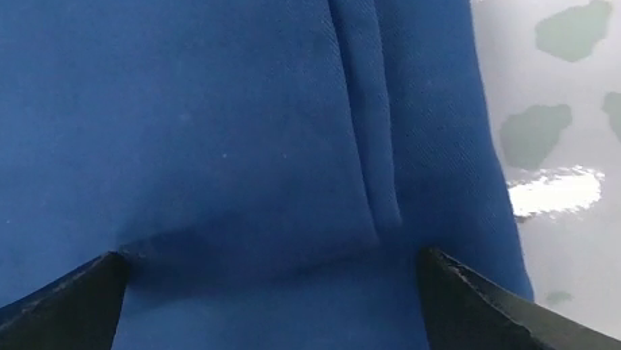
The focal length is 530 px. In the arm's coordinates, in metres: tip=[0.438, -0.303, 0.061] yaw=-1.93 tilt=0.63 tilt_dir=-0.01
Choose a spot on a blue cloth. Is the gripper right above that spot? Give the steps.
Blue cloth: at (185, 57)
Where the gripper would land: (271, 260)
Error right in the picture ≈ -0.016 m
Error up in the picture ≈ 0.056 m
Picture right, in the arm's axes = (cos(yaw), sin(yaw)) = (cos(-1.93), sin(-1.93)) = (-0.352, -0.936)
Picture up, in the arm's axes = (-sin(yaw), cos(yaw)) = (0.936, -0.352)
Move = error right × picture right + error up × picture up = -0.016 × (-0.352, -0.936) + 0.056 × (0.936, -0.352) = (0.058, -0.005) m
Target = tip + move = (0.438, -0.303) + (0.058, -0.005) = (0.496, -0.308) m
Distance to move = √(0.058² + (-0.005)²) = 0.058 m
Lined up (within 0.02 m)? 0.058 ≥ 0.02, so no
